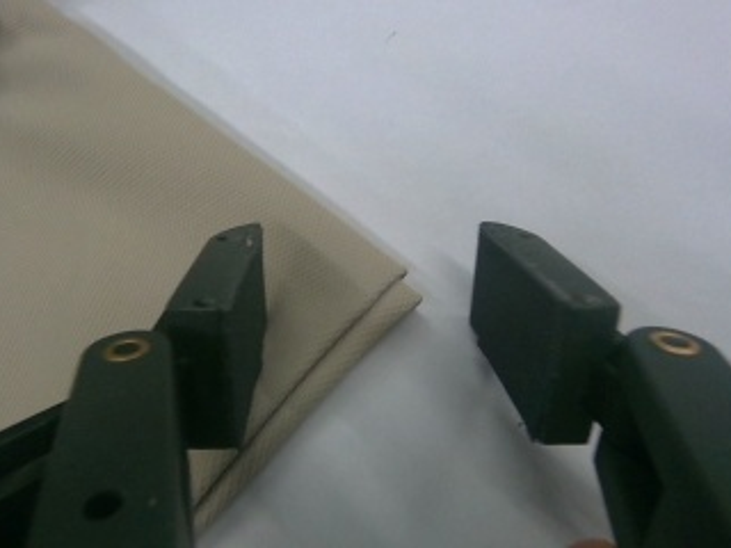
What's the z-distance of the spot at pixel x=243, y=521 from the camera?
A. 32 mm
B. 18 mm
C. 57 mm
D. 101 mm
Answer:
D. 101 mm
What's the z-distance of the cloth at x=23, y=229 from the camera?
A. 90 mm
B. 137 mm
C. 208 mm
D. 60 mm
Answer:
B. 137 mm
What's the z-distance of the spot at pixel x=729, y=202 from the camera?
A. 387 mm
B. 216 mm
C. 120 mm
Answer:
C. 120 mm
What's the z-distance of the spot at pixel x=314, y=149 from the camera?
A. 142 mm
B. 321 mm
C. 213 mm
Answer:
A. 142 mm
